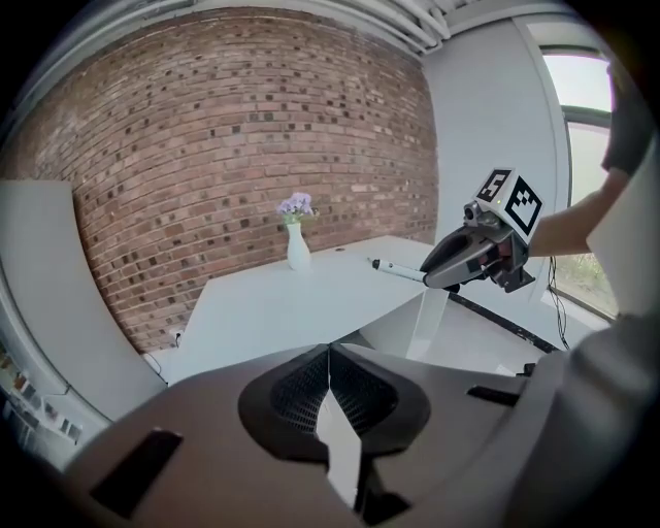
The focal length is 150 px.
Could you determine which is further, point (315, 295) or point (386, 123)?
point (386, 123)

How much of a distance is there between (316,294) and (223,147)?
0.827m

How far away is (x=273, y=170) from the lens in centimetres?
72.1

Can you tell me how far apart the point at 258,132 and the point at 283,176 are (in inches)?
10.79

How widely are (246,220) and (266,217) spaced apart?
0.341ft

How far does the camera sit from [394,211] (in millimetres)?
1173

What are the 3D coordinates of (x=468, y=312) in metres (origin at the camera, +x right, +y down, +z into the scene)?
(1.366, 0.515, 1.223)

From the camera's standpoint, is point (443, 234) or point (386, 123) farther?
point (443, 234)

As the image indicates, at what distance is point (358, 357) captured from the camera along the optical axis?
3.36 inches

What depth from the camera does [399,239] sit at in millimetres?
1063

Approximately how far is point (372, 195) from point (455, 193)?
3.151 feet

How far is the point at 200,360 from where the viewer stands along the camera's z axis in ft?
0.905

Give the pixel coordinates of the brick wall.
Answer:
(205, 135)

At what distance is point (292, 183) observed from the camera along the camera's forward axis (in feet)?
2.575

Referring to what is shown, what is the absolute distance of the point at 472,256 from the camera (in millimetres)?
157

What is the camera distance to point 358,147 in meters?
0.878

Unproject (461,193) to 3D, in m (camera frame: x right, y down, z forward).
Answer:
(1.240, -0.656, 1.170)

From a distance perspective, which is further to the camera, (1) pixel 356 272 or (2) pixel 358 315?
(1) pixel 356 272
